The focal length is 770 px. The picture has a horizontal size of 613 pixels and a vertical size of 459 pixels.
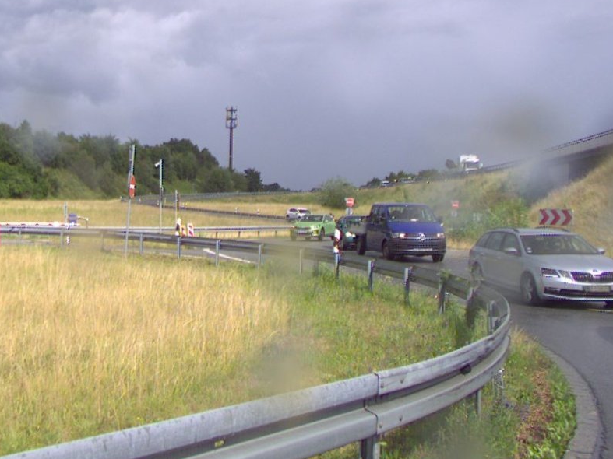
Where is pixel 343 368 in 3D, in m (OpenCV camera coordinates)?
(0.38, 1.51, 9.07)

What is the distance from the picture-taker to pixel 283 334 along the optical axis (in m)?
11.5

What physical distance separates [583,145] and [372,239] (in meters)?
47.3

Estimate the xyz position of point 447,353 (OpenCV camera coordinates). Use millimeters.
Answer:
(1620, 1439, 9955)

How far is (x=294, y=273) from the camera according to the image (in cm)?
2087

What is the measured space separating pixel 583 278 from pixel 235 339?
8577mm

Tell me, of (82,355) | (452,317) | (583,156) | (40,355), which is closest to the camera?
(40,355)

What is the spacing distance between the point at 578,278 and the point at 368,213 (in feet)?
45.7

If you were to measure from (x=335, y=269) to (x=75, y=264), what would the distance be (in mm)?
8017

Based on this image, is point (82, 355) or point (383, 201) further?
point (383, 201)

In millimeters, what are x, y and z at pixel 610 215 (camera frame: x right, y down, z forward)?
(10701, -499, 31604)

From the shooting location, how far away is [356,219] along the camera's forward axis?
30.9 metres

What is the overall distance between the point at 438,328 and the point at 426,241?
578 inches

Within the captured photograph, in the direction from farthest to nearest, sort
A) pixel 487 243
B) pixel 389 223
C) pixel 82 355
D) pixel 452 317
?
pixel 389 223 → pixel 487 243 → pixel 452 317 → pixel 82 355

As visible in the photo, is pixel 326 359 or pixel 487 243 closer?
pixel 326 359

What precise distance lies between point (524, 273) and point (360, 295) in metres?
3.24

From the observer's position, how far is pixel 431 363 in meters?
9.17

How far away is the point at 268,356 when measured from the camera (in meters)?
9.72

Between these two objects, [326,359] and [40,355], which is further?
[326,359]

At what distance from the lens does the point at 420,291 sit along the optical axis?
659 inches

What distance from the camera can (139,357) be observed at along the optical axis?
795 centimetres

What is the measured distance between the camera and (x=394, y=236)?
2660 cm

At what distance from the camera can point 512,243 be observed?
1750 centimetres
